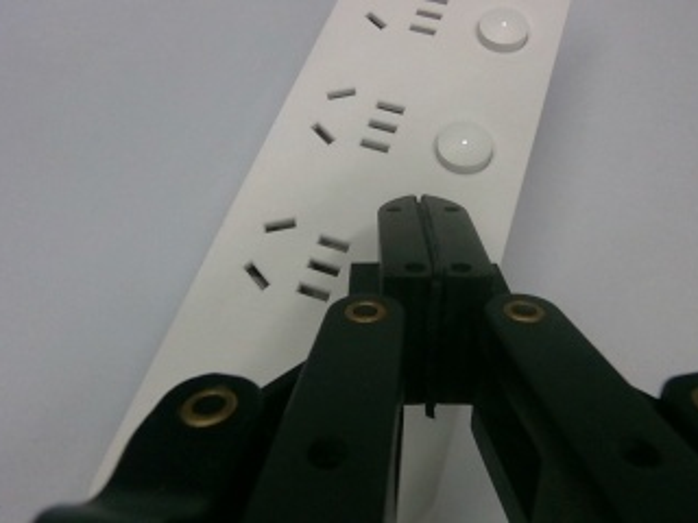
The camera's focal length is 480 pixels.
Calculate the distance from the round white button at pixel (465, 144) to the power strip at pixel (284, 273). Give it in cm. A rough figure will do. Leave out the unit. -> 6
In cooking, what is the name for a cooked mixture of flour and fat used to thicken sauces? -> A roux
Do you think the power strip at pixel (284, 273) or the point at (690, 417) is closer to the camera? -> point at (690, 417)
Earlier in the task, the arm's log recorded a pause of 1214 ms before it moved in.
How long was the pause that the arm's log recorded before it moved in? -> The log recorded a pause of 1214 ms.
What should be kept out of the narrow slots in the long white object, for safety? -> Metal objects and liquids
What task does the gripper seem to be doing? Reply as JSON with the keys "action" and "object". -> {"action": "reach toward or press", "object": "power strip"}
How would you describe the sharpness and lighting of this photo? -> It is slightly soft and grainy, with dim, diffuse light.
